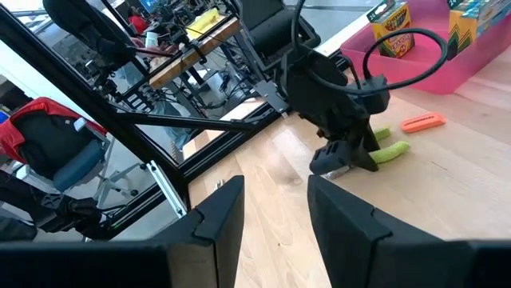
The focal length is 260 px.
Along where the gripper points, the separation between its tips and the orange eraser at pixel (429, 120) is 29.0cm.
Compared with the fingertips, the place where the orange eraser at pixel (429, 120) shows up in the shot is higher.
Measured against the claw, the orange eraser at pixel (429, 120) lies right.
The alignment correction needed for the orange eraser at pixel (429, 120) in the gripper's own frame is 26.1cm right and 5.3cm down.
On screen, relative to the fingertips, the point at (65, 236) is lower.
